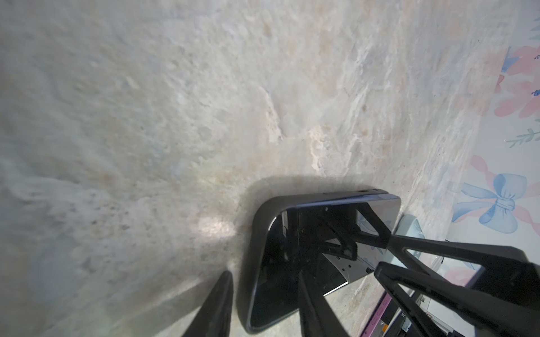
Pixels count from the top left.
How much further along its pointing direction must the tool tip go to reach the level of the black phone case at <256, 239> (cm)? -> 0.9 cm
